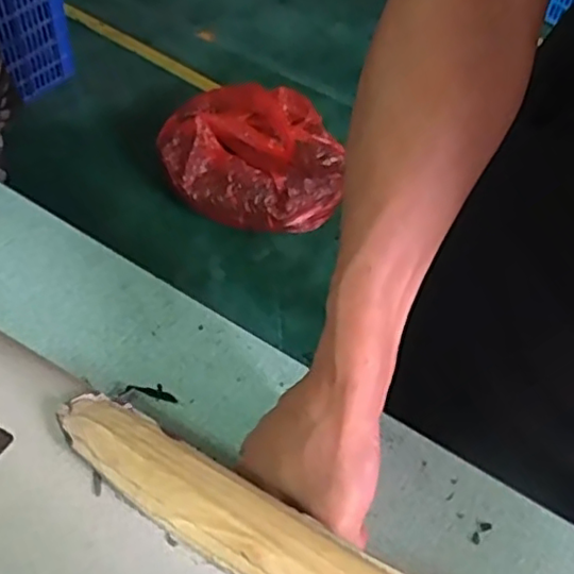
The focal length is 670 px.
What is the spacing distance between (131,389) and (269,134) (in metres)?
1.134

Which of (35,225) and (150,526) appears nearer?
(150,526)

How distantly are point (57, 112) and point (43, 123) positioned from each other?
0.162 feet

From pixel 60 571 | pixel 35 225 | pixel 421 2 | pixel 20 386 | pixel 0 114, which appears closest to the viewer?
pixel 60 571

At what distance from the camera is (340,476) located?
13.15 inches

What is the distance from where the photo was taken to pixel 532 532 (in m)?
0.410

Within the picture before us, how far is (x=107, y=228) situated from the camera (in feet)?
4.866

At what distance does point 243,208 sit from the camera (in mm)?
1462

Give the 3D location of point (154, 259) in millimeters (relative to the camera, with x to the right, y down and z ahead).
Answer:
(-285, -58, 1428)

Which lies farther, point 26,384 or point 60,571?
point 26,384

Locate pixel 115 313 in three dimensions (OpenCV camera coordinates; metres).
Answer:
(-0.125, 0.019, 0.482)

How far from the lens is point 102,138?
1.645 meters

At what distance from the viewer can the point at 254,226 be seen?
150.1 centimetres

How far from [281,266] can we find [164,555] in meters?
1.214

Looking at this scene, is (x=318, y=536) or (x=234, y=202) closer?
(x=318, y=536)

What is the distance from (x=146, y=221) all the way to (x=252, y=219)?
0.240m

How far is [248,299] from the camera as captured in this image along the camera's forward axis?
139.7 cm

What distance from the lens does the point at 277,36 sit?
1.969 m

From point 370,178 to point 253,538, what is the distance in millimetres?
177

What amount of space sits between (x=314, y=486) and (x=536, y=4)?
0.258 meters

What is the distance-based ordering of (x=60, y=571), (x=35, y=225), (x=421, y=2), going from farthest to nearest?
1. (x=35, y=225)
2. (x=421, y=2)
3. (x=60, y=571)

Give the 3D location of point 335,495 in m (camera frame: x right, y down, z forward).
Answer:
(0.024, 0.103, 0.332)

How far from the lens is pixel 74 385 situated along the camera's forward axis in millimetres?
297
